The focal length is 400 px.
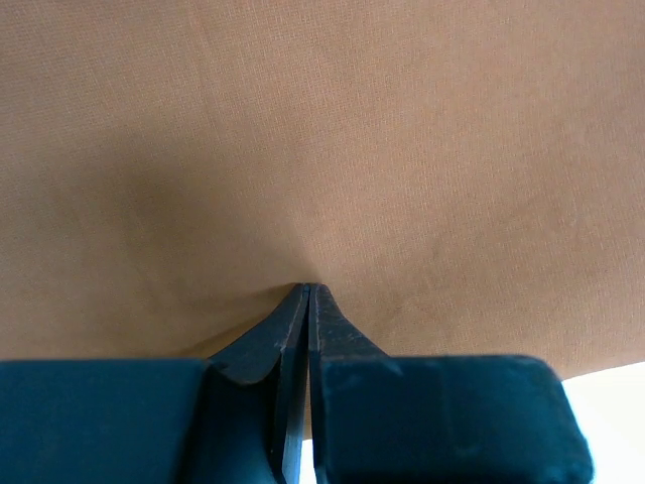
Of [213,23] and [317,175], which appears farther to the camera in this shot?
[317,175]

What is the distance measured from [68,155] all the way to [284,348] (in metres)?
0.09

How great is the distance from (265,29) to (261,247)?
0.07m

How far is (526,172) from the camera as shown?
0.14 meters

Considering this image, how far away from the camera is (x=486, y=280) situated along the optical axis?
0.15 metres

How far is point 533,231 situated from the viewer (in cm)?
14.8

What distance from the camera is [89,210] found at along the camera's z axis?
12.6 cm

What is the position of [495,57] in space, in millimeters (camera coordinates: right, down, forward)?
(55, -62, 127)

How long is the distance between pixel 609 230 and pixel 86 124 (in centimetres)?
18.7

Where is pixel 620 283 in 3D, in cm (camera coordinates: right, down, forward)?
(12.0, 1.5, 15.9)

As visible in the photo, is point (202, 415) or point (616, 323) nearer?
point (202, 415)

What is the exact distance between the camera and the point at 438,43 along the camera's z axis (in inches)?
4.86

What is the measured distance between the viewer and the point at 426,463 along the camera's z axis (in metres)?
0.03

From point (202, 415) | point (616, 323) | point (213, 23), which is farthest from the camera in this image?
point (616, 323)

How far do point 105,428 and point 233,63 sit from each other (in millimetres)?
112

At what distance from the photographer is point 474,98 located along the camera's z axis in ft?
0.43

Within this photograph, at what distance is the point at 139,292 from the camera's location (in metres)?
0.14

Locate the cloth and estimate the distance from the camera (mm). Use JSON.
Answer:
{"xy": [353, 151], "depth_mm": 132}
